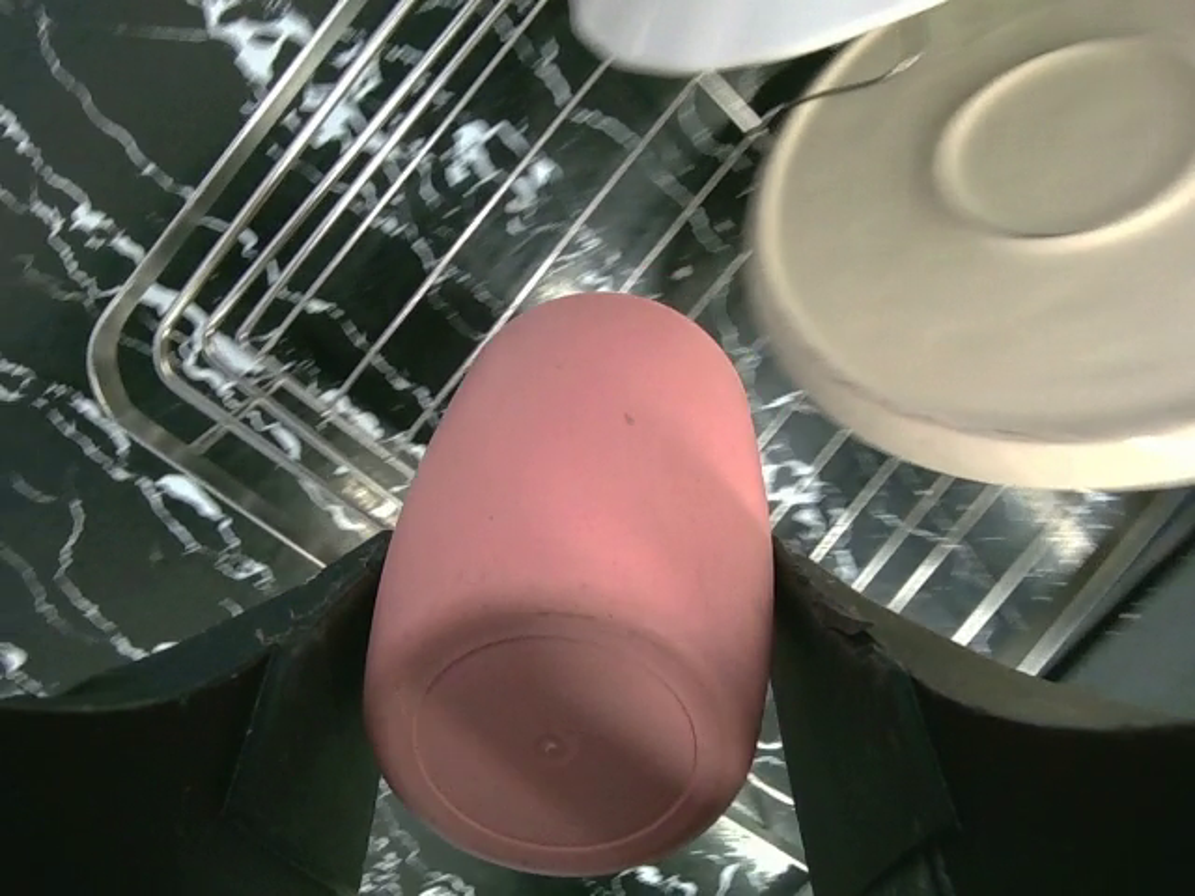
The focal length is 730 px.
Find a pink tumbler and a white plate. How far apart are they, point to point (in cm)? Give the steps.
Pink tumbler: pixel (566, 672), depth ≈ 9.2 cm
White plate: pixel (973, 269), depth ≈ 21.0 cm
Offset in the image plane ≈ 13.9 cm
Depth offset = 21.0 - 9.2 = 11.8 cm
Distance = √(offset in the image plane² + depth offset²) = √(13.9² + 11.8²) = 18.2 cm
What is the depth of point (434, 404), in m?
0.310
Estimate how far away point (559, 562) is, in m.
0.092
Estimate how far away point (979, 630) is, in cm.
40.5
